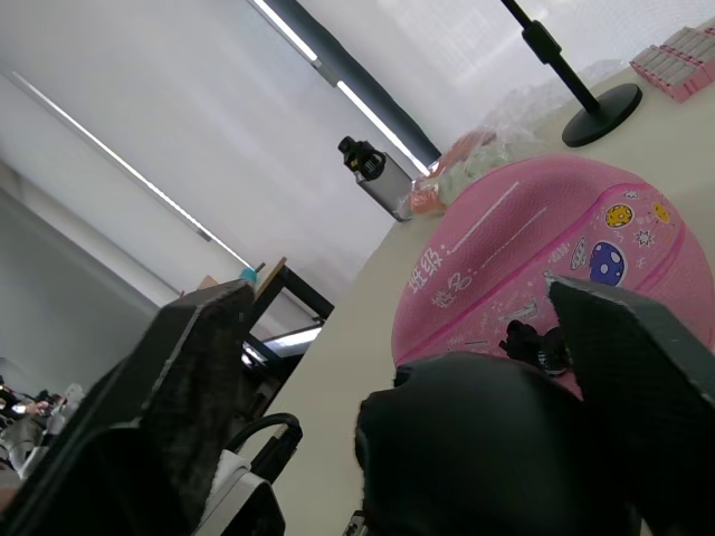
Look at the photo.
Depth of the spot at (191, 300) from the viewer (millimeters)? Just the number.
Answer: 78
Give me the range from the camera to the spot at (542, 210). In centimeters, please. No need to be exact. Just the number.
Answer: 23
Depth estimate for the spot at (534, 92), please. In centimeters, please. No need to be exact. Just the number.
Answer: 61
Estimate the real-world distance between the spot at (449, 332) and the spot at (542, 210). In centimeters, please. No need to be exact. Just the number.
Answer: 9
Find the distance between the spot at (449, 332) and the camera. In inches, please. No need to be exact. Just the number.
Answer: 11
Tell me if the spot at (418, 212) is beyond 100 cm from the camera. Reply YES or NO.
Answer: NO
